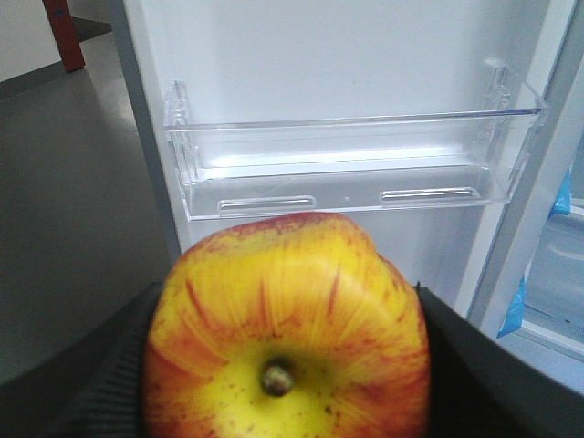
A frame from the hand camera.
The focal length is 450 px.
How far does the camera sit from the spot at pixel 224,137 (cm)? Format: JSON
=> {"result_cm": 41.1}
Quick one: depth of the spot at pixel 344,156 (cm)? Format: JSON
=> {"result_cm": 43.2}
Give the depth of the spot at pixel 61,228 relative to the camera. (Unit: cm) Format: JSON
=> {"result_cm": 214.6}
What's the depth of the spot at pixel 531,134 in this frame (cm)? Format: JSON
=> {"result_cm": 36.5}
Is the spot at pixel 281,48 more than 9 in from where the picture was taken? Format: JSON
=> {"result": true}
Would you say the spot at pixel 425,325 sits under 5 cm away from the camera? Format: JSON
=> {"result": false}
